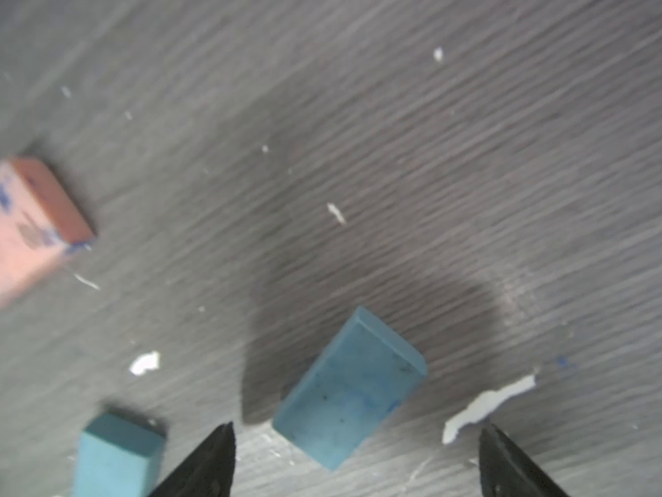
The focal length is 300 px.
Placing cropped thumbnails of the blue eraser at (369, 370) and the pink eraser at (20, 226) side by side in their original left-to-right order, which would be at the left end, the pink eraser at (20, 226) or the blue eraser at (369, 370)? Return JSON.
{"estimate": "the pink eraser"}
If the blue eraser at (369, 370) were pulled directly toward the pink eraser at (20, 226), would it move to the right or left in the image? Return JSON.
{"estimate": "left"}
